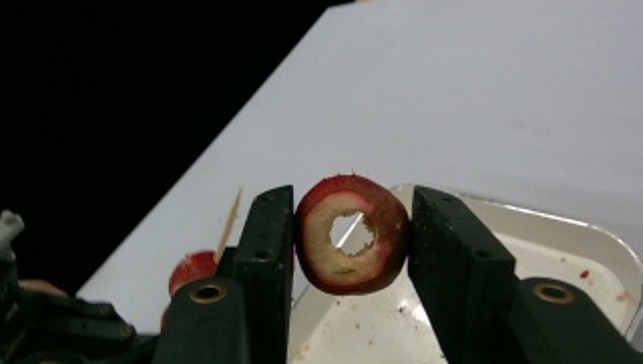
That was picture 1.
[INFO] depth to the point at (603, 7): 286 millimeters
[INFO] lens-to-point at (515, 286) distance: 72 millimeters
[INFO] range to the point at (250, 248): 77 millimeters
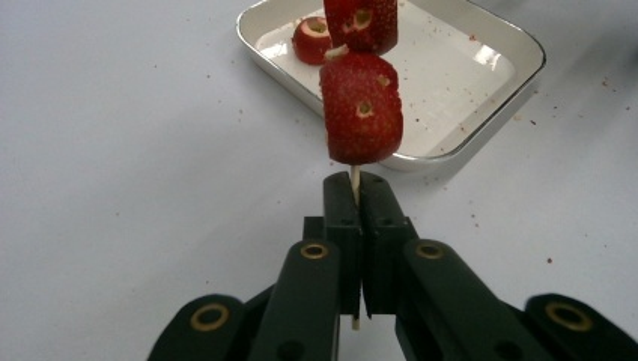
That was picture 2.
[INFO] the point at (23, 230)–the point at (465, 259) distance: 184 millimeters
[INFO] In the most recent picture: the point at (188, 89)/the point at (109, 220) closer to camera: The point at (109, 220)
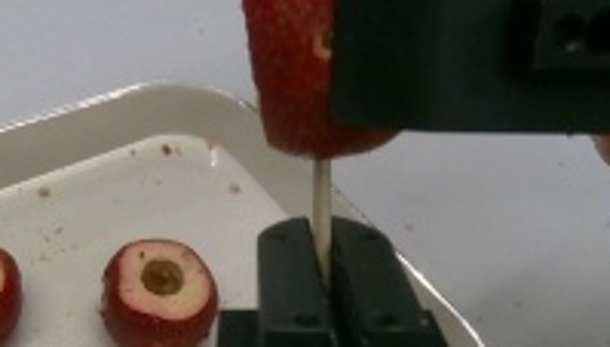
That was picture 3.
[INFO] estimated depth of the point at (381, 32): 67 millimeters
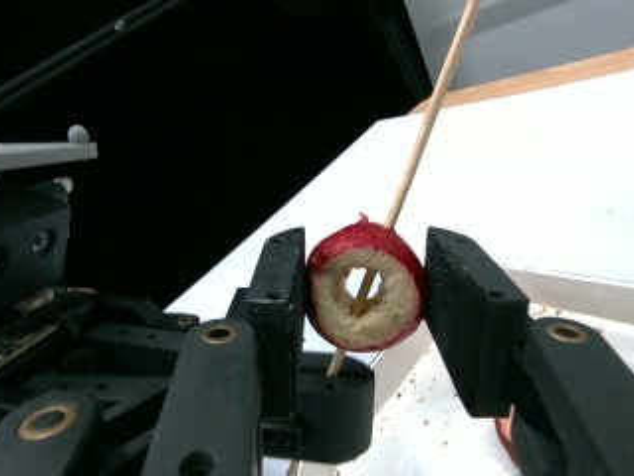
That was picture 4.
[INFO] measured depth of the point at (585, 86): 357 millimeters
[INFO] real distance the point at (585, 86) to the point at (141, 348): 395 millimeters
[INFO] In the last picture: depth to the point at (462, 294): 79 millimeters
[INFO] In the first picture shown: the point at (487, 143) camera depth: 271 millimeters
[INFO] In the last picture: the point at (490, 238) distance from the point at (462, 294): 209 millimeters
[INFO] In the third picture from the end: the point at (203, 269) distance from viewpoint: 129 millimeters
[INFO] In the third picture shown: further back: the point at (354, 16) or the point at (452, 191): The point at (452, 191)
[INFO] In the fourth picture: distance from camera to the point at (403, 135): 511 millimeters
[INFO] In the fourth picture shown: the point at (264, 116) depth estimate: 1358 millimeters
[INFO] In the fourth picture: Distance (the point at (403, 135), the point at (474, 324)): 464 millimeters
